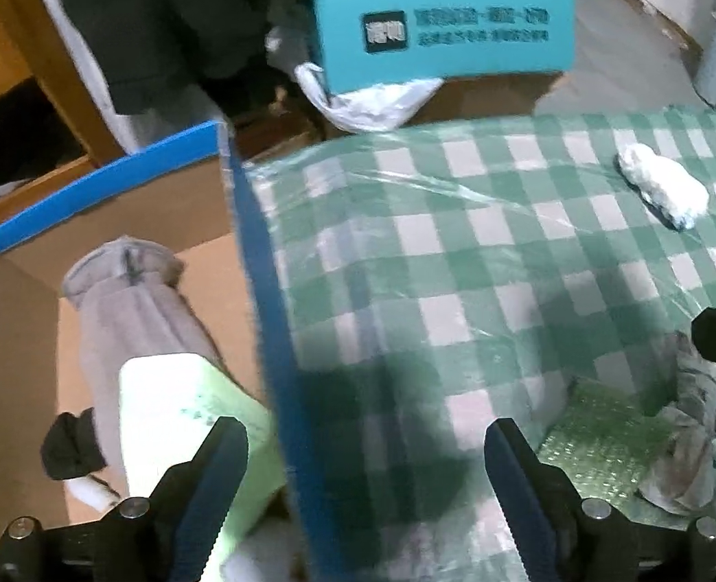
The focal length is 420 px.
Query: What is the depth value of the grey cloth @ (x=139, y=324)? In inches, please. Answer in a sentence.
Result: The range from the camera to the grey cloth @ (x=139, y=324) is 9.7 inches.
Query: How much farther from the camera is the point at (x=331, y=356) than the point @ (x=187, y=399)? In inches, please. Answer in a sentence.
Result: The depth of the point at (x=331, y=356) exceeds that of the point @ (x=187, y=399) by 1.5 inches.
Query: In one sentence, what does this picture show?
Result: A two-fingered gripper is above a table with a green and white checked cover, where crumpled items lie to the right of an open cardboard box that has a grey cloth item and a pale green object in it.
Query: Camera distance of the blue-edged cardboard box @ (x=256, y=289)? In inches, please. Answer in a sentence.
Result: In this image, the depth of the blue-edged cardboard box @ (x=256, y=289) is roughly 7.4 inches.
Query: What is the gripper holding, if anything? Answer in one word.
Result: Nothing
